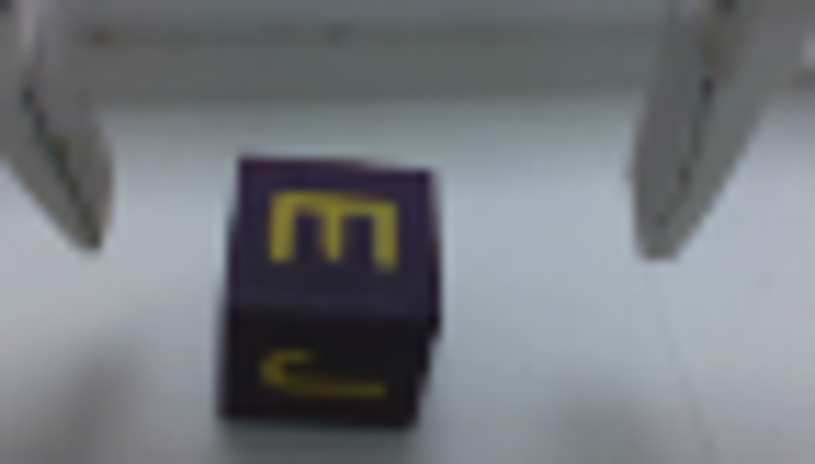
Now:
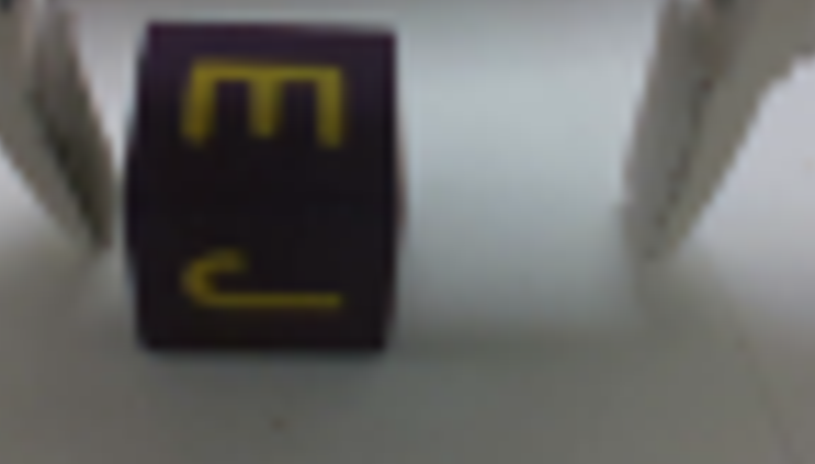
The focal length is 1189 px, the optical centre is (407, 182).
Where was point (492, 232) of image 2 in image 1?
[502, 331]
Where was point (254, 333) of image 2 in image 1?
[312, 411]
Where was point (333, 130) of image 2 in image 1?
[388, 255]
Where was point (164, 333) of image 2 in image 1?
[240, 408]
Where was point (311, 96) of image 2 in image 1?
[369, 226]
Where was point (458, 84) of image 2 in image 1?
[476, 201]
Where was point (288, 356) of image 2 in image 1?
[336, 429]
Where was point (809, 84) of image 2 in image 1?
[767, 214]
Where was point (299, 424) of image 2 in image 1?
out of view
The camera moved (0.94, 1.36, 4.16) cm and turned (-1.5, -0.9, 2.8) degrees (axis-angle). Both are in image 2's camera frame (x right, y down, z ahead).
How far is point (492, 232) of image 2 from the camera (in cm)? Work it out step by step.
In image 1: (502, 331)
Lens distortion: small
With the camera's turn undone = (502, 331) rotated by (1.5, 0.9, -2.8) degrees = (527, 294)
Shift in y = 294 - 232 = 62 px
Pixels from centre = 294 - 182 = 112 px
Depth = (focal length · move down - pixels from centre · move ahead) / shift = (1189 · 1.36 - 112 · 4.16) / 62 = (1617.04 - 465.92) / 62 = 1151.12 / 62 = 18.6 cm
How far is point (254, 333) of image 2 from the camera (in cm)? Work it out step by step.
In image 1: (312, 411)
Lens distortion: small
With the camera's turn undone = (312, 411) rotated by (1.5, 0.9, -2.8) degrees = (342, 383)
Shift in x = 342 - 254 = 88 px
Pixels from centre = 342 - 407 = -65 px
Depth = (focal length · move right - pixels from centre · move ahead) / shift = (1189 · 0.94 - (-65) · 4.16) / 88 = (1117.66 - (-270.4)) / 88 = 1388.06 / 88 = 15.8 cm
